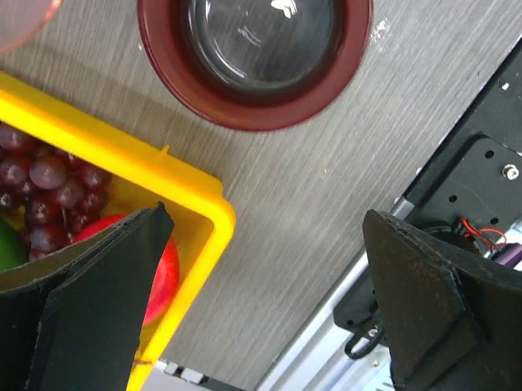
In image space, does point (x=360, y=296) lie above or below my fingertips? below
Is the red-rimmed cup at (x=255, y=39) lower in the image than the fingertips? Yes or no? no
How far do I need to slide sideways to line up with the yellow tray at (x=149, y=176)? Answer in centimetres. left 6.7 centimetres
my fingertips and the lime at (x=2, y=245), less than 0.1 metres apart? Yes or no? no
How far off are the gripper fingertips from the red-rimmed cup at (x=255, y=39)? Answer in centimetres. 13.5 centimetres
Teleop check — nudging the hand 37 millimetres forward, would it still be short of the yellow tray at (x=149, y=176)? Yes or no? yes
